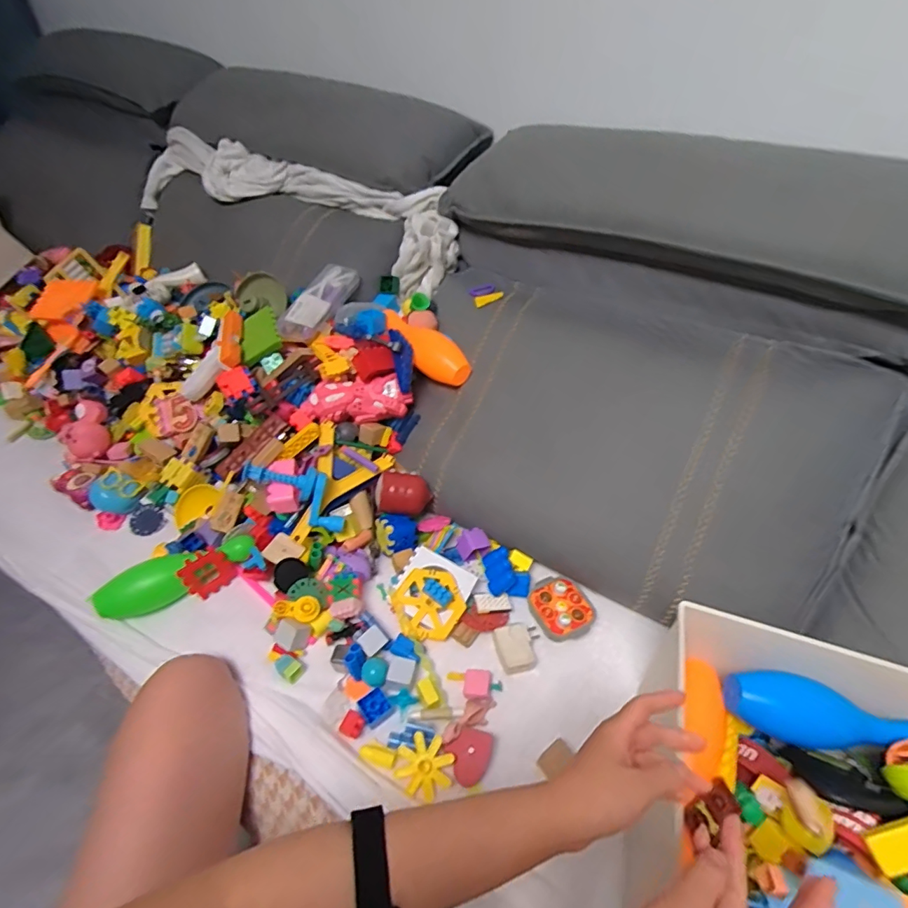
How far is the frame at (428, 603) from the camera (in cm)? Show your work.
Opposite edges: (390, 603), (466, 603)
Real size: about 10.4 cm
Apparent size = 466 - 390 = 76 px
Focal length: about 490 px
Depth = focal length * real size / apparent size = 490 * 10.4 / 76 = 67.1 cm
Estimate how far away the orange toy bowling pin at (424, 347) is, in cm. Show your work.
Opposite edges: (383, 310), (471, 372)
Real size: about 17.6 cm
Apparent size = sqrt((471 - 383)^2 + (372 - 310)^2) = 108 px
Depth = focal length * real size / apparent size = 490 * 17.6 / 108 = 79.9 cm
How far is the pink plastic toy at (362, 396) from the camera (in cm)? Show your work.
Opposite edges: (300, 408), (412, 395)
Real size: about 17.9 cm
Apparent size = sqrt((412 - 300)^2 + (408 - 395)^2) = 113 px
Depth = focal length * real size / apparent size = 490 * 17.9 / 113 = 77.6 cm
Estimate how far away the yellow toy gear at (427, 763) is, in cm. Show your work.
Opposite edges: (420, 731), (420, 800)
Real size: about 7.6 cm
Apparent size = 800 - 731 = 69 px
Depth = focal length * real size / apparent size = 490 * 7.6 / 69 = 54.0 cm
